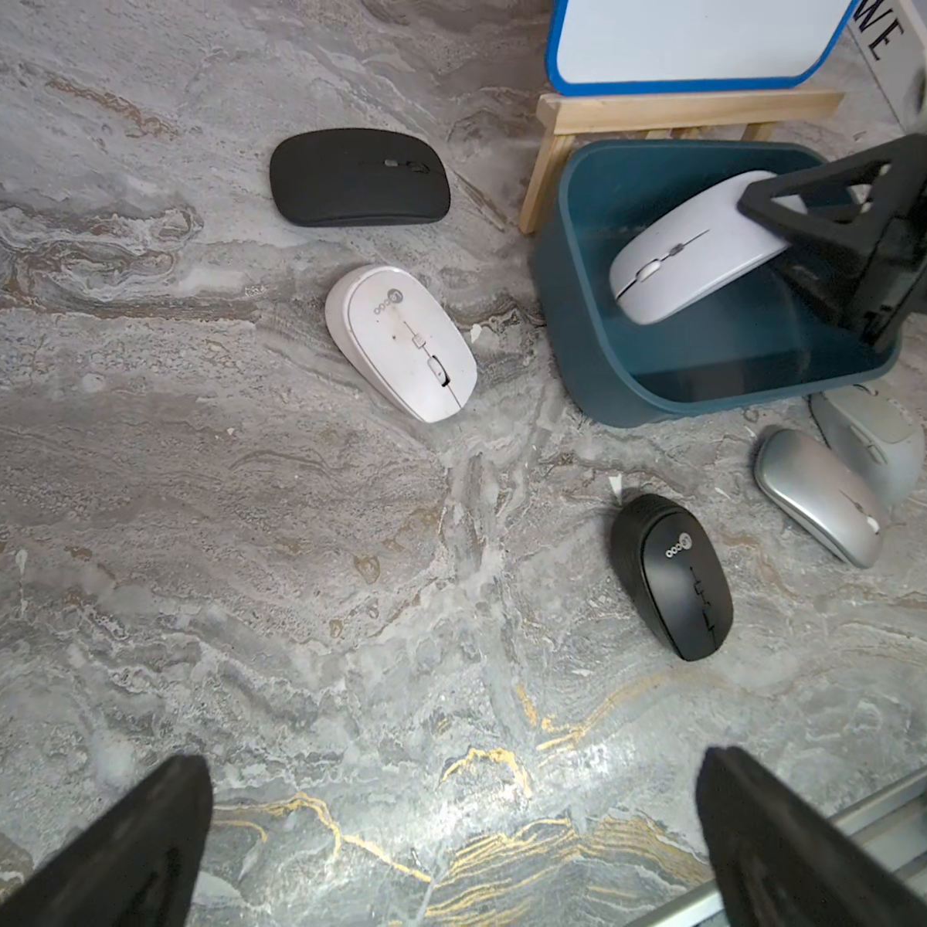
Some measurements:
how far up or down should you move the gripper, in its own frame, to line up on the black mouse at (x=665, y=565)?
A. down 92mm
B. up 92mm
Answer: A
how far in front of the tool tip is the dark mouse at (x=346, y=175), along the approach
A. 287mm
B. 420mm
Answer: A
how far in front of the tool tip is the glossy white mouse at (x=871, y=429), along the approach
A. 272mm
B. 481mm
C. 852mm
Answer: A
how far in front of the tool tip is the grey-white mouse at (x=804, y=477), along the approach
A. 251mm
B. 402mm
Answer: A
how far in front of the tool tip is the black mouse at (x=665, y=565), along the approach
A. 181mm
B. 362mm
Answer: A
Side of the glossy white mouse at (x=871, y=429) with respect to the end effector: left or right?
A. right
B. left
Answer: A
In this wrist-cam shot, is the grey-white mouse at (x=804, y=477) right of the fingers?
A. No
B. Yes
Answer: B
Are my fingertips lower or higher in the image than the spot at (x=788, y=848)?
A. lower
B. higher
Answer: B
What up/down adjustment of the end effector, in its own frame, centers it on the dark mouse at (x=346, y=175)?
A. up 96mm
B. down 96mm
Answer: A
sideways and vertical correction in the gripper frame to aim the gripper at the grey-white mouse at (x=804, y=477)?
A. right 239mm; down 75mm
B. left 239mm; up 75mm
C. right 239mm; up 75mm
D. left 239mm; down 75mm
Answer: A
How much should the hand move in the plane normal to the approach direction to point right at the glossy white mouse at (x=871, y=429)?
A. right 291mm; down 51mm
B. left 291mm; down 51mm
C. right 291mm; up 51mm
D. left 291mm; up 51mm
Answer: A
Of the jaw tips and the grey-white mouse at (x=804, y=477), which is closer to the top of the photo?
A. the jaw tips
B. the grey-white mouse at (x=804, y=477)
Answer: B
